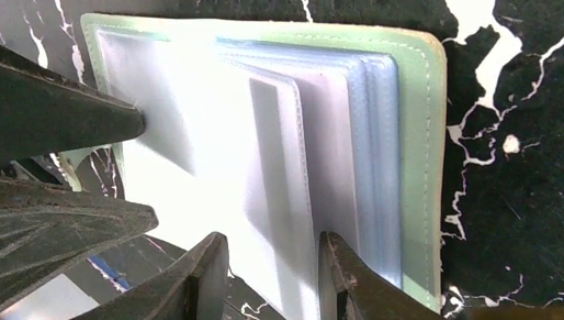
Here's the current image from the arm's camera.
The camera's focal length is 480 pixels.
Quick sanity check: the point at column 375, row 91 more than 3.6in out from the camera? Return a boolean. true
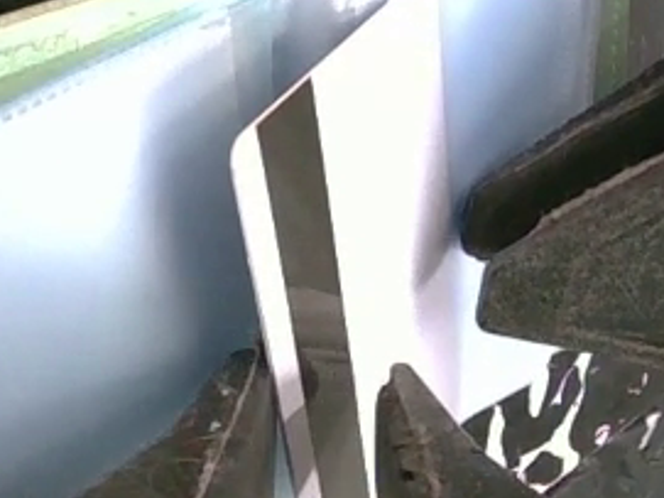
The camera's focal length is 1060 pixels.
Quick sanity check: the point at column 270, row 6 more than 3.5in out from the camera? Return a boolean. true
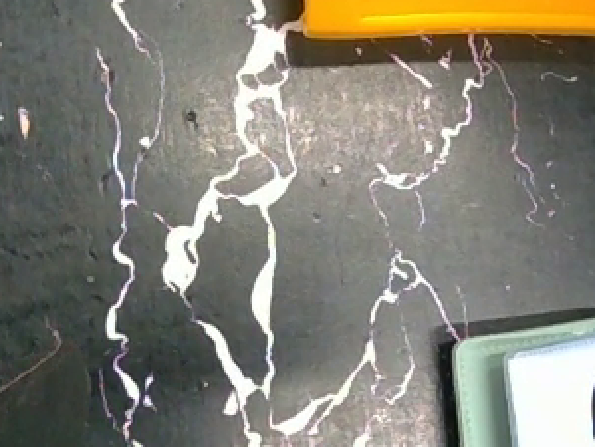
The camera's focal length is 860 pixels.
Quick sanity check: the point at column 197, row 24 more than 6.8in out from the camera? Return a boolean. true
